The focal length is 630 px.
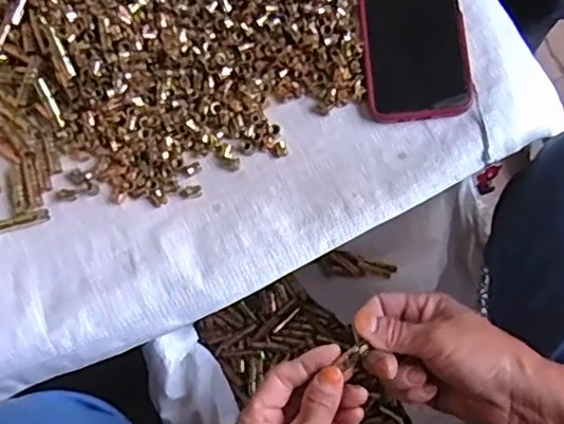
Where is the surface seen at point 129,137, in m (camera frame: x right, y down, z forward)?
(-0.114, -0.057, 0.485)

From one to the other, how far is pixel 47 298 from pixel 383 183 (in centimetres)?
25.8

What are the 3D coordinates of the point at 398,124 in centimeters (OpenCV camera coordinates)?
(9.1, -6.9, 47.6)

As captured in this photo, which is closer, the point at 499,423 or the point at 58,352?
the point at 499,423

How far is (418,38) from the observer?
47.2 cm

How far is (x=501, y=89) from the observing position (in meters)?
0.46

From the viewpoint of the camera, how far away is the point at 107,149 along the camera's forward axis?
1.608ft

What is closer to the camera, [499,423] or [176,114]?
[499,423]

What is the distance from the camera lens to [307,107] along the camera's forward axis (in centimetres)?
48.7

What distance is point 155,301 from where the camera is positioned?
0.46 metres

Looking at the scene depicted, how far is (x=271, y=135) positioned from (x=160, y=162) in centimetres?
8.7

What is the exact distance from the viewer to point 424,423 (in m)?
0.51

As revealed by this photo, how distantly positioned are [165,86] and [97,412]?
0.830 feet

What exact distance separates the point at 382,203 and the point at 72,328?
240 mm

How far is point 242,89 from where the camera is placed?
0.48 meters

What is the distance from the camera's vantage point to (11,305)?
1.551ft

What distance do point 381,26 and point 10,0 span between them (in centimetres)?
29.2

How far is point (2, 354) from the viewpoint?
0.47m

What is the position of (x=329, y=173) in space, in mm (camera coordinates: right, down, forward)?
(37, -30, 472)

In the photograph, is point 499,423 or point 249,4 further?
point 249,4

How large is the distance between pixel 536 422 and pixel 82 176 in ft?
1.19
